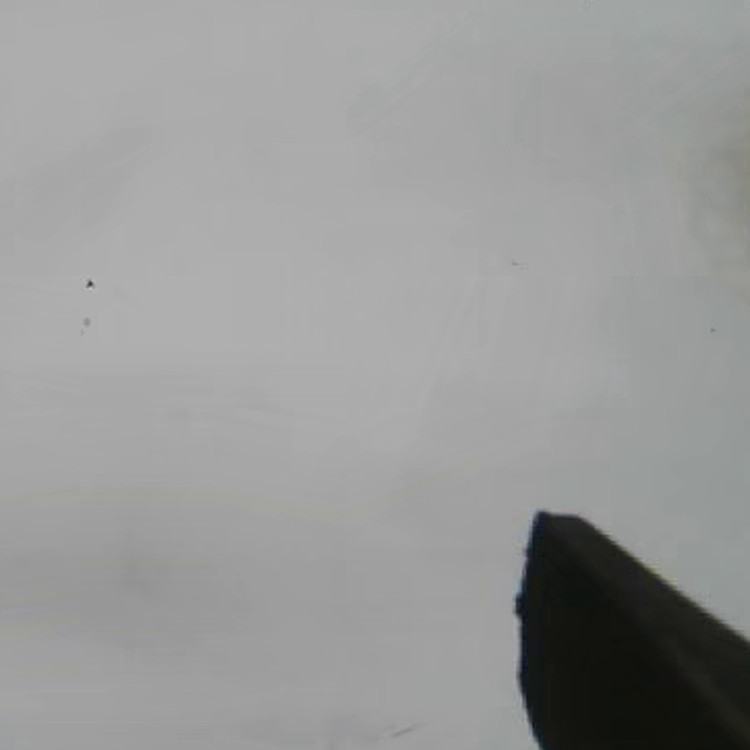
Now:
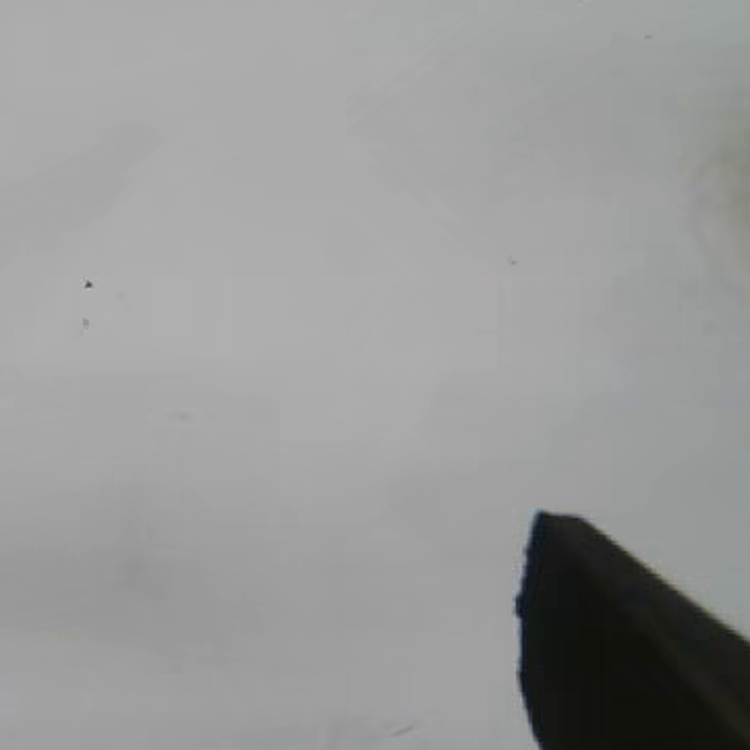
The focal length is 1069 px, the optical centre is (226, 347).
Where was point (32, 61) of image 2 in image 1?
[33, 60]
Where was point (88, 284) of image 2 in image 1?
[89, 284]
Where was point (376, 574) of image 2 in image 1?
[376, 576]
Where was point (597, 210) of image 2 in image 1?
[599, 211]
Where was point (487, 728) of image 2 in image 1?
[488, 730]
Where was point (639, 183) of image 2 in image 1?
[641, 185]
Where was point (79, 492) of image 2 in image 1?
[80, 492]
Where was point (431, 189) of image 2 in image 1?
[433, 190]
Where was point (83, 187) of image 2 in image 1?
[85, 186]
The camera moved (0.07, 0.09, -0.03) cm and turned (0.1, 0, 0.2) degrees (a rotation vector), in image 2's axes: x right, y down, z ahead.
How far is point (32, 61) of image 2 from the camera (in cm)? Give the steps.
Same point in image 1: (33, 60)
Lens distortion: small
With the camera's turn undone = (33, 60) rotated by (-0.1, 0, -0.2) degrees = (32, 63)
Parallax in y = 63 - 61 = 2 px, too small to triangulate
Estimated depth ≈ 51.8 cm
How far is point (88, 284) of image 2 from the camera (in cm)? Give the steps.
Same point in image 1: (89, 284)
Lens distortion: small
With the camera's turn undone = (89, 284) rotated by (-0.1, 0, -0.2) degrees = (89, 286)
Parallax in y = 286 - 284 = 2 px, too small to triangulate
Estimated depth ≈ 43.7 cm
